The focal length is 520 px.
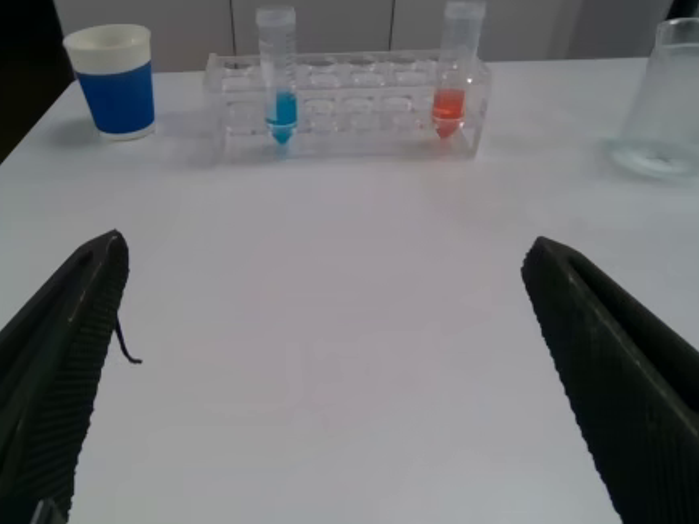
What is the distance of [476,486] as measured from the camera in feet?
0.80

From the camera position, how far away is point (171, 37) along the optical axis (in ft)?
3.93

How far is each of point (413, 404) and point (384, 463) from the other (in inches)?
1.49

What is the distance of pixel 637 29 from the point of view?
1259mm

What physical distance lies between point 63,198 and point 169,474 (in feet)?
0.91

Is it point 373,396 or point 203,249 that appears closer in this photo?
point 373,396

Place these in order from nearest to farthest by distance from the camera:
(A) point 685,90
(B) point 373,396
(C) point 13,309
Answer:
(B) point 373,396 → (C) point 13,309 → (A) point 685,90

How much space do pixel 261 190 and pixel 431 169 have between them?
0.487ft

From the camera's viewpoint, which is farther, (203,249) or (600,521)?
(203,249)

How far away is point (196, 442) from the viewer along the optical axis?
0.810ft

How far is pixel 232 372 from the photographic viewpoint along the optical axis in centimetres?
28.1

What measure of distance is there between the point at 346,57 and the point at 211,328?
0.980 ft

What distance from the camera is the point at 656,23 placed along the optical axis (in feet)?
4.07

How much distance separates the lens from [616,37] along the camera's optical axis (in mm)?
1281

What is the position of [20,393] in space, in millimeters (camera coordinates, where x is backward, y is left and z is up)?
(-69, 48, -19)

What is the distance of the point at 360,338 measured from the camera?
306mm

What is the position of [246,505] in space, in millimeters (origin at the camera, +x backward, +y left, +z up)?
(-226, 46, -109)

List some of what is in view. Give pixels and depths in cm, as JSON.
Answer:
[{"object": "blue tube", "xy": [282, 94], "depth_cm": 43.1}]
